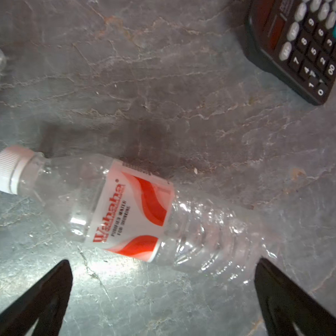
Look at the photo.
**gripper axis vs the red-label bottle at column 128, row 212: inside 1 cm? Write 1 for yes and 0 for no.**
0

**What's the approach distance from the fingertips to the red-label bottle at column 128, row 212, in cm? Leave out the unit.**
3.7

